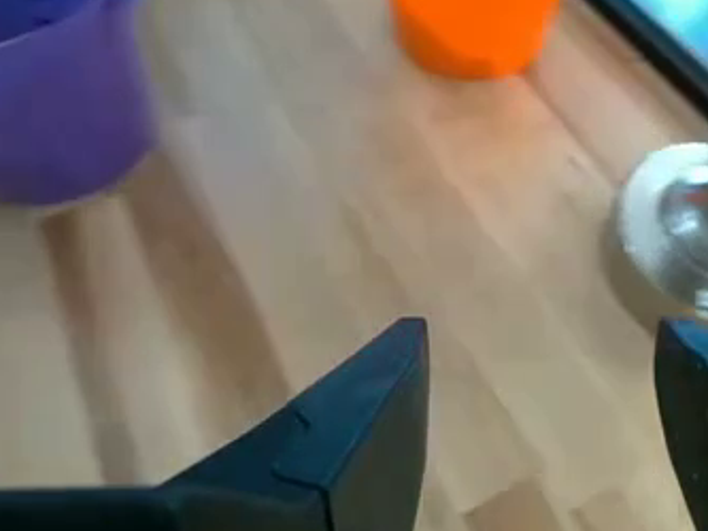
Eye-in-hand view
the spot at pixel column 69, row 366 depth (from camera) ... 36.7 centimeters
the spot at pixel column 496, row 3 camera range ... 41.5 centimeters
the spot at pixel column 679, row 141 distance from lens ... 42.9 centimeters
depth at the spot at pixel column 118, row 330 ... 37.7 centimeters
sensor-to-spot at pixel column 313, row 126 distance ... 45.2 centimeters
